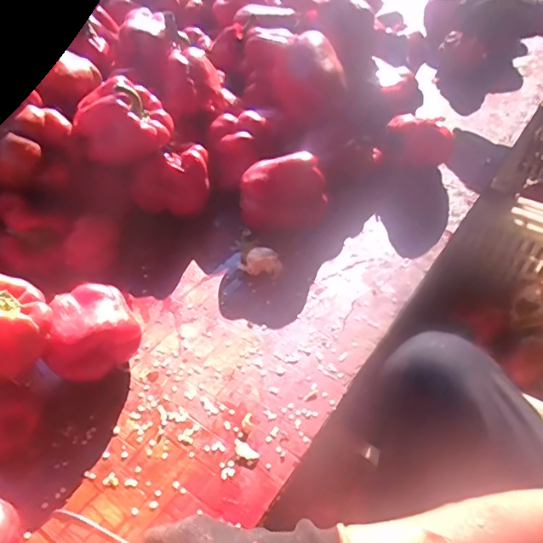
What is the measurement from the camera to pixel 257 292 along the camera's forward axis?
22.76 inches

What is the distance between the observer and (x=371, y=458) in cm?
50.3

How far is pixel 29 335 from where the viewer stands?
416mm

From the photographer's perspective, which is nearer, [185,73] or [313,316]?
[313,316]

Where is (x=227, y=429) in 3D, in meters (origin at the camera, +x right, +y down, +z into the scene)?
(-0.041, 0.147, 0.461)

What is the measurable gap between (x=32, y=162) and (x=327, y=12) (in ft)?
1.759

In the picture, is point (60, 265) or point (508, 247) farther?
point (508, 247)

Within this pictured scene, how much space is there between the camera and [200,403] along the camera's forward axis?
0.478m

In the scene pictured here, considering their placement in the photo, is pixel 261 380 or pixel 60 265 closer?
pixel 261 380

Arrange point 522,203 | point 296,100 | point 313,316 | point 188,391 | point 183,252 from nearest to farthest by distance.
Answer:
point 188,391
point 313,316
point 183,252
point 296,100
point 522,203

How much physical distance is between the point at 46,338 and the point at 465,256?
667mm

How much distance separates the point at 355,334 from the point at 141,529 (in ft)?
0.914

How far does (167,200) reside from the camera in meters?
0.632

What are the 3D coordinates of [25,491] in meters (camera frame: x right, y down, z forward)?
(-0.208, 0.186, 0.418)

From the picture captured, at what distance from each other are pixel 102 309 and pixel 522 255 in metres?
0.684

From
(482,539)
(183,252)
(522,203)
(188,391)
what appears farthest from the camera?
(522,203)

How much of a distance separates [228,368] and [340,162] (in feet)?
1.143

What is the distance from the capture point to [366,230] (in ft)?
2.174

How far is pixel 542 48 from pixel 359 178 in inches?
27.53

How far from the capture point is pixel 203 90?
0.688 meters

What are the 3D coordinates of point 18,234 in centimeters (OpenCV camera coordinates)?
(-28.2, -4.1, 55.2)

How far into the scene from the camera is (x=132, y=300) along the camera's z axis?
1.824ft

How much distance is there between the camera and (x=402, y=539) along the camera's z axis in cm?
30.8
